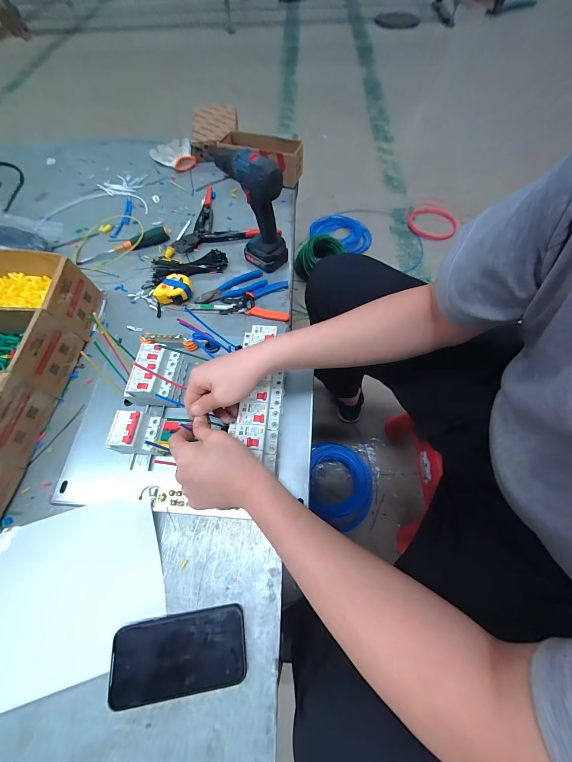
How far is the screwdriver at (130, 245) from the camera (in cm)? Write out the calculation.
Edges: (81, 266), (164, 228)
Actual span parallel to the image plane ~ 23.0 cm
Span in pixels = sqrt((164 - 81)**2 + (266 - 228)**2) = 91 px
Focal length ~ 290 px
Depth = focal length * actual span / span in pixels = 290 * 23.0 / 91 = 73.3 cm
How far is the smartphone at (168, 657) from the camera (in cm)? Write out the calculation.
Edges: (110, 671), (245, 642)
Actual span parallel to the image plane ~ 17.4 cm
Span in pixels = sqrt((245 - 110)**2 + (671 - 642)**2) = 138 px
Depth = focal length * actual span / span in pixels = 290 * 17.4 / 138 = 36.6 cm
